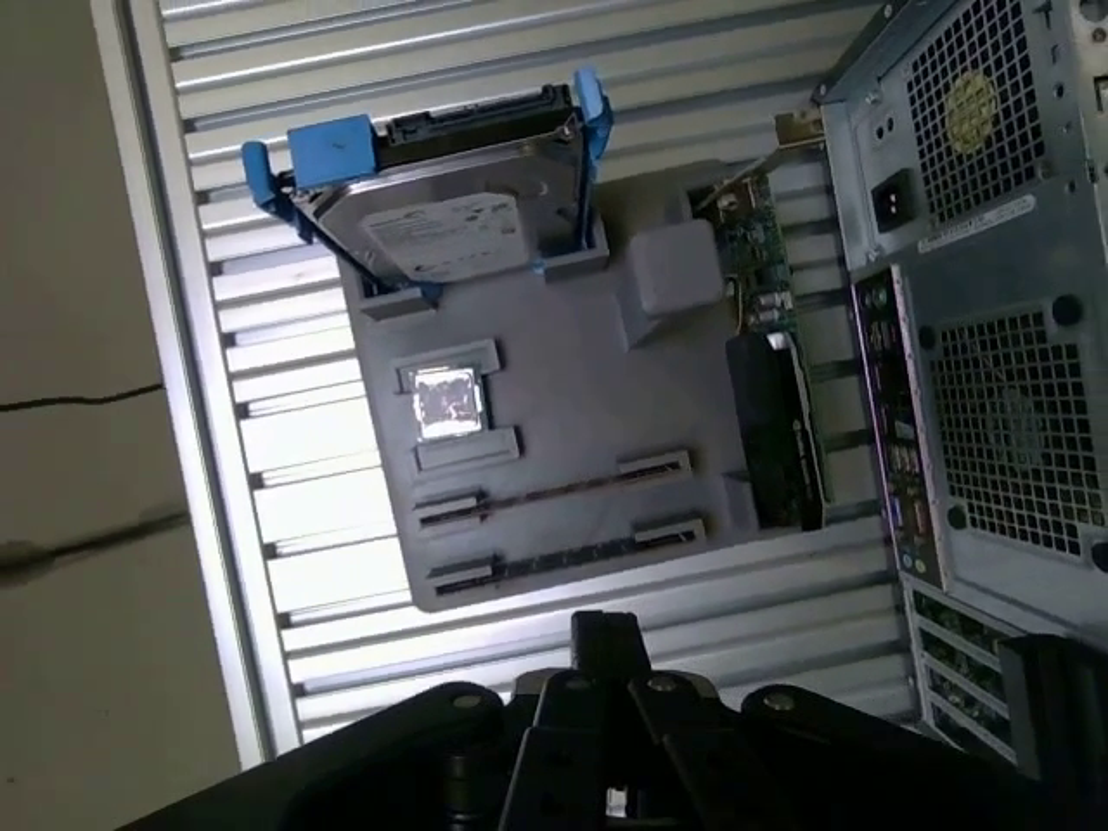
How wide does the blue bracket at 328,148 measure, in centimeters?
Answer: 2.6 cm
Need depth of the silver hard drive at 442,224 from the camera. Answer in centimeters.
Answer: 27.1 cm
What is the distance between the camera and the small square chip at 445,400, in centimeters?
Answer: 35.7 cm
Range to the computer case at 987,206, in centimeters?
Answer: 25.1 cm
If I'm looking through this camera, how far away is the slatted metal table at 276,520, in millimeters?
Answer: 377 mm
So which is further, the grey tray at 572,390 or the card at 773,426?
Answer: the grey tray
